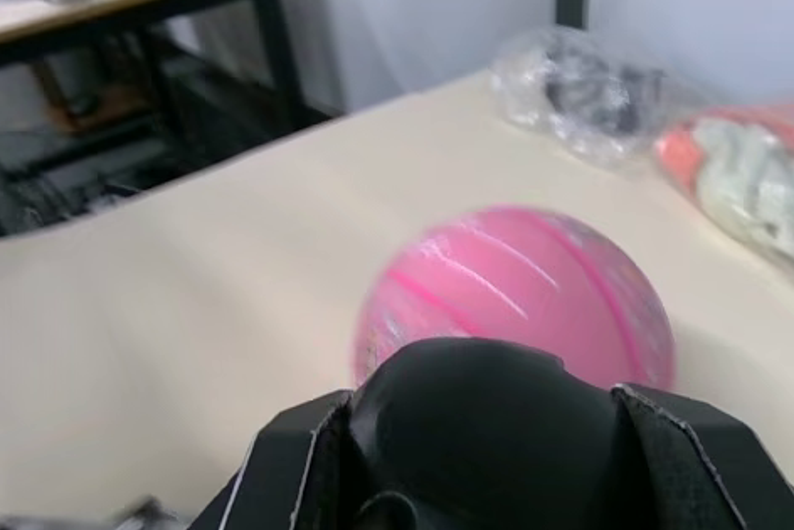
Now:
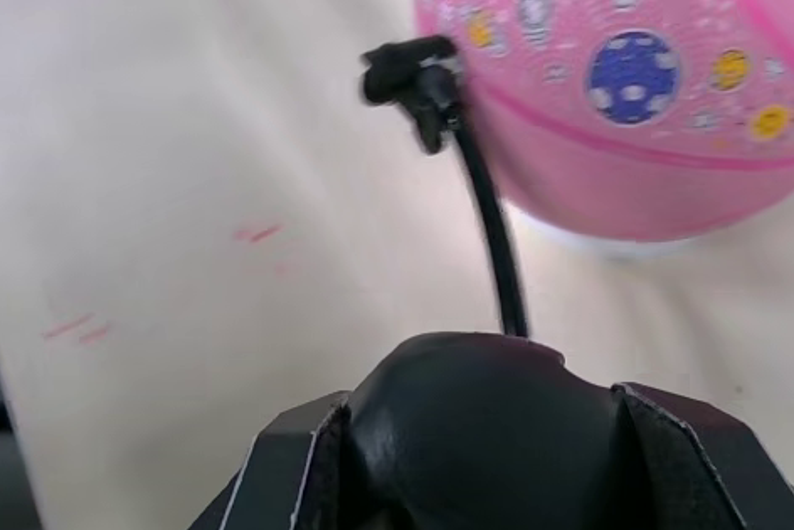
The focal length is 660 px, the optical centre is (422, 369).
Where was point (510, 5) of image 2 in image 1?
hidden
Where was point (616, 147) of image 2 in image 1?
hidden
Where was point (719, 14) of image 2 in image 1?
hidden
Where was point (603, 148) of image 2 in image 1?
hidden
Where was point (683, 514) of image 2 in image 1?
on the gripper
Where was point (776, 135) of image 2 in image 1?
hidden
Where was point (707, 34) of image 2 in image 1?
hidden
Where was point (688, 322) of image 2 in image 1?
out of view
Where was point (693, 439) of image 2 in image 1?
on the gripper
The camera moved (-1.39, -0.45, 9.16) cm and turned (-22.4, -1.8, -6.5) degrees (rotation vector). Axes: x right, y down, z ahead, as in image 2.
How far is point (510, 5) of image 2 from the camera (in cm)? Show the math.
Match in image 1: hidden, so can't triangulate
Depth by eye ~ 21.3 cm
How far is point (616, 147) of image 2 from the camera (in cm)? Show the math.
Match in image 1: hidden, so can't triangulate
Depth by eye ~ 22.2 cm
